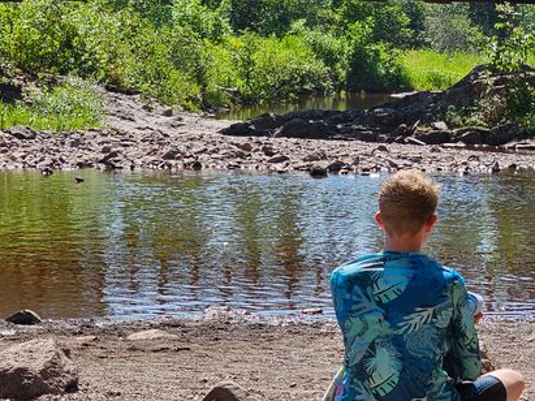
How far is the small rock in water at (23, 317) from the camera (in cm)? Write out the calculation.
Opposite edges: (4, 318), (40, 317)
Real size ~ 28.8 cm
Size in the image = sqrt((40 - 4)**2 + (318 - 317)**2) = 36 px
Focal length ~ 1330 px
Distance = focal length * real size / size in the image = 1330 * 28.8 / 36 = 1064.0 cm
